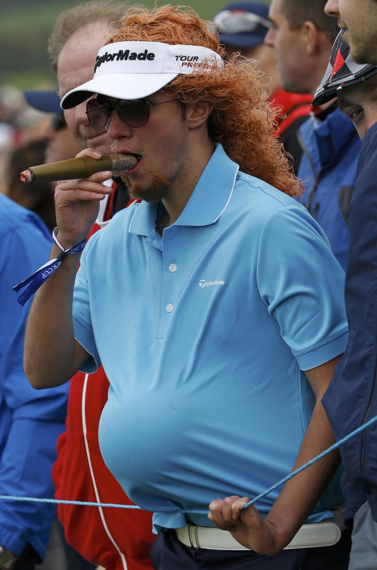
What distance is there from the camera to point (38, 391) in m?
6.30

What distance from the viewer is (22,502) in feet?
19.8

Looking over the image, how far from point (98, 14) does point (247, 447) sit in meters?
3.12

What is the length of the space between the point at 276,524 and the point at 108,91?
1340 mm

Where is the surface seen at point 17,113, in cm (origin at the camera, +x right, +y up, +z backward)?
(-293, 294, -2748)

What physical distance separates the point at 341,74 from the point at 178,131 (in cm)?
76

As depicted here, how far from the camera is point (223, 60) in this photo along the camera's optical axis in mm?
4914

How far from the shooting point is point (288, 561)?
3955mm

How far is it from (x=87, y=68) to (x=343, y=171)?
4.44 feet

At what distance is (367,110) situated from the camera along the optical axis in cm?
379

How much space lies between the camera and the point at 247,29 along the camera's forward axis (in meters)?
10.4

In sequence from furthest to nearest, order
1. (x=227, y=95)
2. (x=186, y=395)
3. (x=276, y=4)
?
(x=276, y=4), (x=227, y=95), (x=186, y=395)

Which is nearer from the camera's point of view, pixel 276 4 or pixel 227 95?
pixel 227 95

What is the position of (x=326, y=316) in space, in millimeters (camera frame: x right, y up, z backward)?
(332, -75, -3859)

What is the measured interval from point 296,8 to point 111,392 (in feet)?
13.1

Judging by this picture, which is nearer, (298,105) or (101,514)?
(101,514)

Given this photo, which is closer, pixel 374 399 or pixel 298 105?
pixel 374 399

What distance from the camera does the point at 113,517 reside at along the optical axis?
5168 mm

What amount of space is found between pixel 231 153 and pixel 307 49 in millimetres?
3260

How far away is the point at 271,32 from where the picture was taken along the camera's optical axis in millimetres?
9078

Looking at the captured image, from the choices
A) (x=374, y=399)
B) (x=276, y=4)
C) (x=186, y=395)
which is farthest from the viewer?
(x=276, y=4)

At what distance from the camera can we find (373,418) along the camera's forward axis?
10.2 feet

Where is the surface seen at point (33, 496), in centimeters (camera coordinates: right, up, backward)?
(-59, -81, -613)
